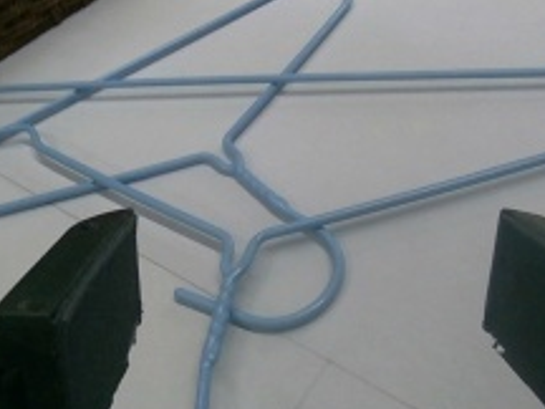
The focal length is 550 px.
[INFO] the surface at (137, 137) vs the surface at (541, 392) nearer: The surface at (541, 392)
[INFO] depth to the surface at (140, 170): 25 cm
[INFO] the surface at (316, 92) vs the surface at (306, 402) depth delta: 10 cm
